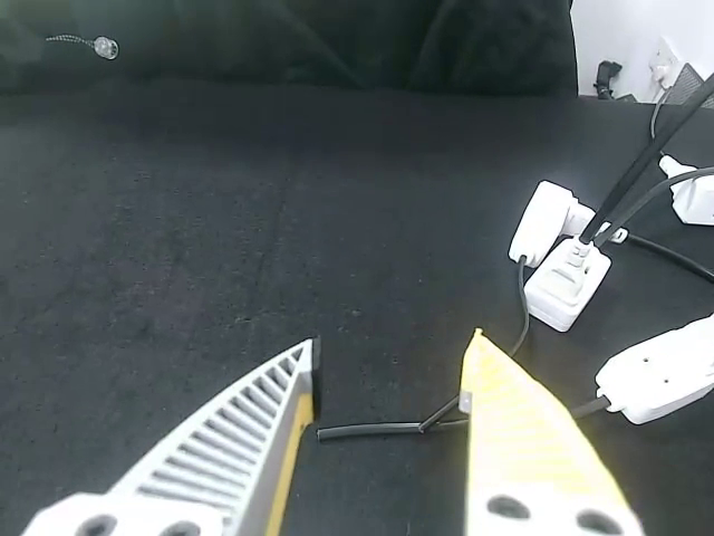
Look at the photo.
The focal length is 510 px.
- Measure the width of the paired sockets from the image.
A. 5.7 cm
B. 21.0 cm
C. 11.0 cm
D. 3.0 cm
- D
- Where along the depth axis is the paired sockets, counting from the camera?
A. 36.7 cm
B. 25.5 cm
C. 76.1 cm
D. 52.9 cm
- B
